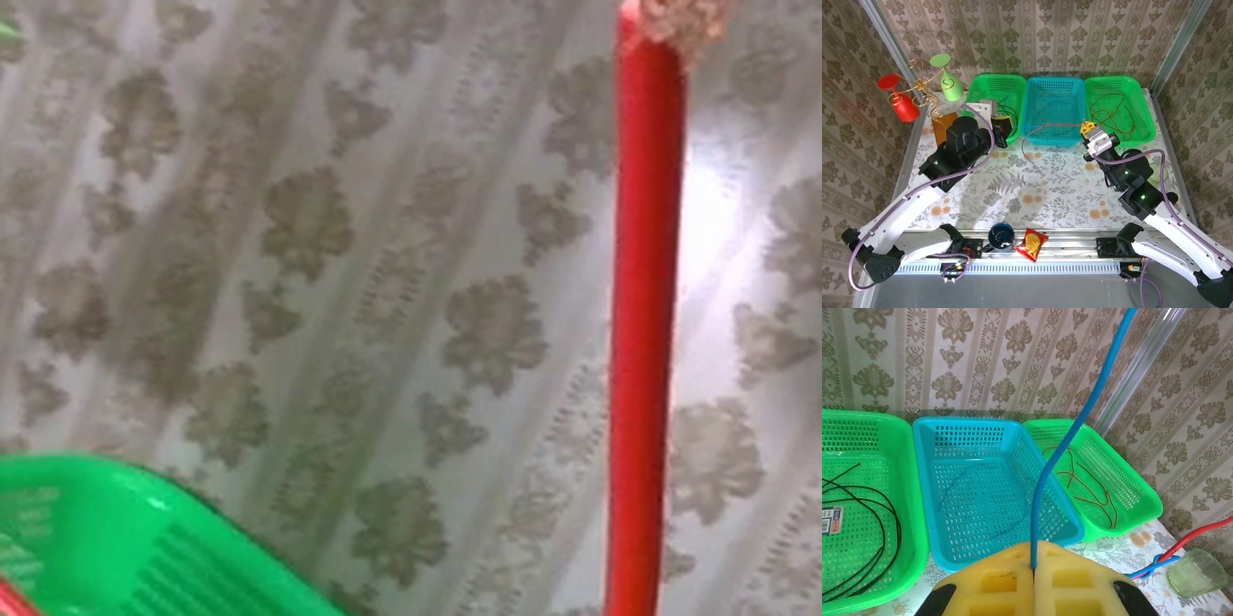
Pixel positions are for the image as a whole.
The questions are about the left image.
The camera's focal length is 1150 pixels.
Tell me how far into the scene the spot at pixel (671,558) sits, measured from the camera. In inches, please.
24.1 inches
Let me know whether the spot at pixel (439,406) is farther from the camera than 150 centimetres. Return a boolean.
false
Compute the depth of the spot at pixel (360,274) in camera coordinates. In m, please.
0.706 metres
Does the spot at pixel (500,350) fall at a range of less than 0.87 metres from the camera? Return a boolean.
true
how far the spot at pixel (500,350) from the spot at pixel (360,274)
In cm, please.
10.3 centimetres
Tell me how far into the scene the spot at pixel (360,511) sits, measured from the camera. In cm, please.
70.5 centimetres
